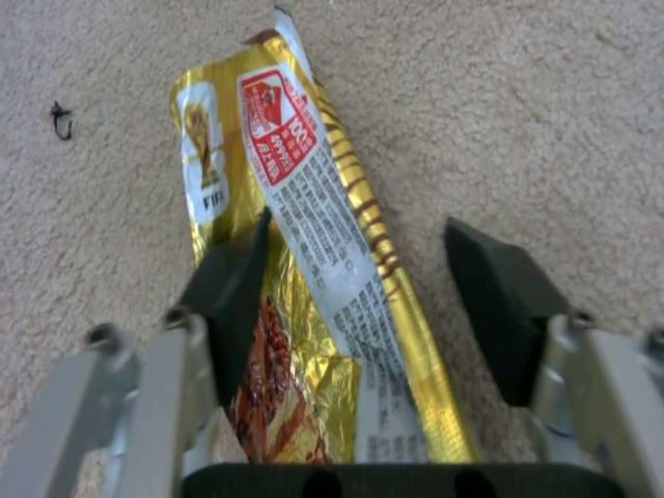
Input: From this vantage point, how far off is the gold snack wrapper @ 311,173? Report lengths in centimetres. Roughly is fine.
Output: 12 cm.
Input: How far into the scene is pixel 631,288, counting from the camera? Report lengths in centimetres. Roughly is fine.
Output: 11 cm.
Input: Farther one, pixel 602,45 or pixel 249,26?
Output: Pixel 249,26.
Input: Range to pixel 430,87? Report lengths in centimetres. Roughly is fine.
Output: 13 cm.
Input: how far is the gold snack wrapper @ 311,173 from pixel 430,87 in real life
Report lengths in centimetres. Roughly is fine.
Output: 6 cm.
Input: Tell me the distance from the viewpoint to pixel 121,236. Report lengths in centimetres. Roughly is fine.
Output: 13 cm.
